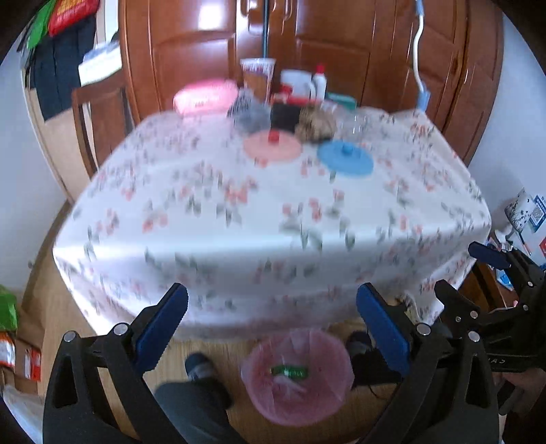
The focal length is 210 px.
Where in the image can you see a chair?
(99,113)

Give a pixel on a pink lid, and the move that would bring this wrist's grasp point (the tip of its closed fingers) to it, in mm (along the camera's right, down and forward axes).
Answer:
(272,146), offset (4, -161, 182)

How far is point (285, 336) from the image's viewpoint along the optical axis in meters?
0.549

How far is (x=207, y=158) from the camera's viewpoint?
30.5cm

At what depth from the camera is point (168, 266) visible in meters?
0.210

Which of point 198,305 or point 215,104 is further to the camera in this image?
point 215,104

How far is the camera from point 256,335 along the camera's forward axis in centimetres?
48.6

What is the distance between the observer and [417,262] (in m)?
0.274

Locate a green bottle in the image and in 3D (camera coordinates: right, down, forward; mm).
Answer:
(289, 371), at (72, 531, 639)

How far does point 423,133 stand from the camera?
15.91 inches

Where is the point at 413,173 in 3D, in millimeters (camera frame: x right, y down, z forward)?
(260, -97, 308)

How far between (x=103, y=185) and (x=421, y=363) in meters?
0.417

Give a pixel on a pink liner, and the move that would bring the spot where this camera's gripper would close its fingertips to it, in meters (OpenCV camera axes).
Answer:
(321, 400), offset (0.159, 0.501, 0.343)

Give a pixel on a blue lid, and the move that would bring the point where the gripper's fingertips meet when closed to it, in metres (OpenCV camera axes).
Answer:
(345, 159), offset (0.116, -0.139, 0.169)

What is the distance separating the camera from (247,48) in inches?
15.68

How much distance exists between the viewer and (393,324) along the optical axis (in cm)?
6.9

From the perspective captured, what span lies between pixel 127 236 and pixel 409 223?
344 mm

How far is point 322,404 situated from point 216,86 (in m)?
0.896

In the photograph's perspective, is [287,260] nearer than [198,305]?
Yes

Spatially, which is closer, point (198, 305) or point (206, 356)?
point (198, 305)

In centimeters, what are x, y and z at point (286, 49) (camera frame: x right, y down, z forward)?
(4.5, -47.4, 41.0)

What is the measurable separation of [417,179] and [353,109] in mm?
335

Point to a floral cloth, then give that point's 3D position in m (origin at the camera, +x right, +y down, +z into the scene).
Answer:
(273, 212), at (0.004, -0.016, 0.231)
